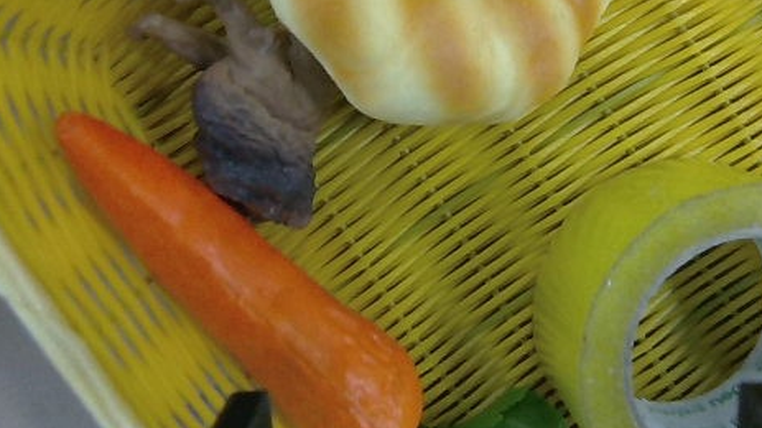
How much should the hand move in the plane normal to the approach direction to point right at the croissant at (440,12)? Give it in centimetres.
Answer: Aligning the claw with the croissant at (440,12) in gripper coordinates takes 1.3 cm left and 8.3 cm up.
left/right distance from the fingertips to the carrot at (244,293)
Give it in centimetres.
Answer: About 7.2 cm left.
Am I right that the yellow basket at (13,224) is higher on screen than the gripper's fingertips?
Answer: Yes.
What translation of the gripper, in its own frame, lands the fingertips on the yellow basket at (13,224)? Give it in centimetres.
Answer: It's 12.3 cm left, 2.8 cm up and 4.1 cm forward.
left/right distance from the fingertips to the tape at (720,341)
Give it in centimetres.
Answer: About 9.9 cm right.
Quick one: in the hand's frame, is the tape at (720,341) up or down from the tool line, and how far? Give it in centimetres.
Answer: The up/down offset of the tape at (720,341) from the tool axis, in the end effector's frame, is 4.5 cm down.
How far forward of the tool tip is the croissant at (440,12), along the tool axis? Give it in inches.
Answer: 2.6 in forward.
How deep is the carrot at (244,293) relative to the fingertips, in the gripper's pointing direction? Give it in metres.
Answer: It's 0.072 m.
